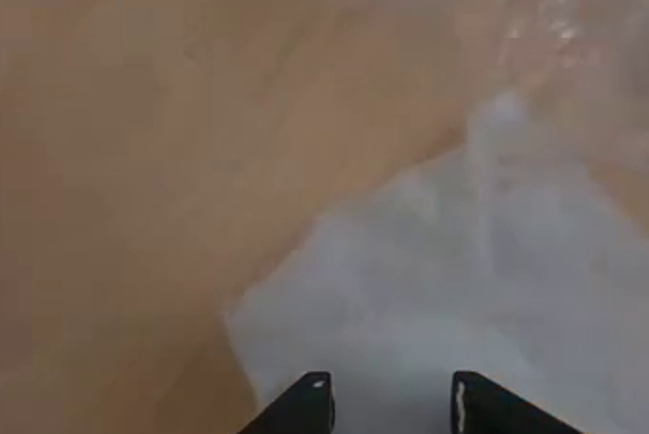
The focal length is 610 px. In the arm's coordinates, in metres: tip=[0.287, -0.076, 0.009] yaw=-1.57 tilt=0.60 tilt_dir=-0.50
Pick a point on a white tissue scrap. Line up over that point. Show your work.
White tissue scrap: pixel (489, 307)
Where the gripper would land: (385, 401)
Gap right in the picture ≈ 0.021 m
Gap up in the picture ≈ 0.018 m
Picture right, in the arm's axes = (cos(yaw), sin(yaw)) = (cos(-1.57), sin(-1.57)) = (0.001, -1.000)
Picture up, in the arm's axes = (-sin(yaw), cos(yaw)) = (1.000, 0.001)
Move = gap right · picture right + gap up · picture up = 0.021 · (0.001, -1.000) + 0.018 · (1.000, 0.001) = (0.018, -0.021) m
New position = tip + move = (0.287, -0.076) + (0.018, -0.021) = (0.305, -0.097) m
Distance to move = √(0.018² + (-0.021)²) = 0.028 m
Already lined up (within 0.02 m)? 0.028 ≥ 0.02, so no
